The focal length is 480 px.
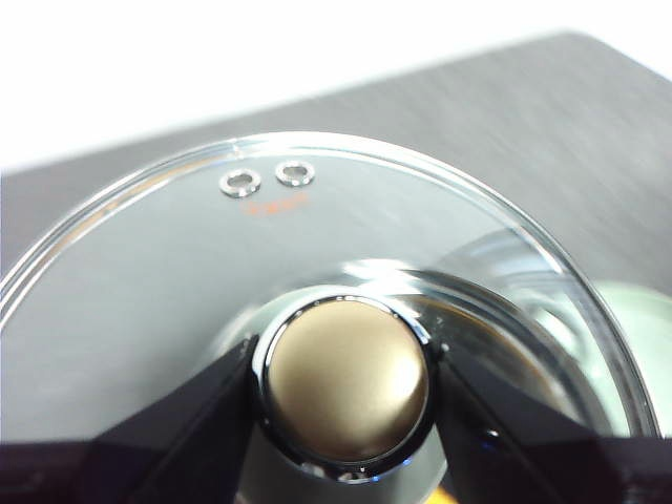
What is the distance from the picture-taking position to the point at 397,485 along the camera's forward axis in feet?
0.321

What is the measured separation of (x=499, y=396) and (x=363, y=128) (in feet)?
2.202

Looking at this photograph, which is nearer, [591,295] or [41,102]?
[591,295]

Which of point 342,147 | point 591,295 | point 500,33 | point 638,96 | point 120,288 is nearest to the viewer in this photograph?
point 591,295

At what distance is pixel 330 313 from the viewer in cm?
8.5

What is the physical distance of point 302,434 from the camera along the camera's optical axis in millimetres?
85

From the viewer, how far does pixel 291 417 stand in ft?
0.282

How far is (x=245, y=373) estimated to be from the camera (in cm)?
8.8

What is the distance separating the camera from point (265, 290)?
0.192 m

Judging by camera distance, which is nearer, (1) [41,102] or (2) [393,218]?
(2) [393,218]

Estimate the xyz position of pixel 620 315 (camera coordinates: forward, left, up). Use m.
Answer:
(0.484, -0.279, -0.063)

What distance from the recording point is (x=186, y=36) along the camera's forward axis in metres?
0.611

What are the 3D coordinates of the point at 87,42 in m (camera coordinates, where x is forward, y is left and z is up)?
(0.563, 0.301, 0.247)

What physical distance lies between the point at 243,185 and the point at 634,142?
2.255 feet

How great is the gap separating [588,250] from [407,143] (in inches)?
11.08

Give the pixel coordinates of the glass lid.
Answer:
(147,284)

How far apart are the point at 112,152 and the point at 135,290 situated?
0.554m

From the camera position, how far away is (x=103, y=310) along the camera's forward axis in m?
0.182
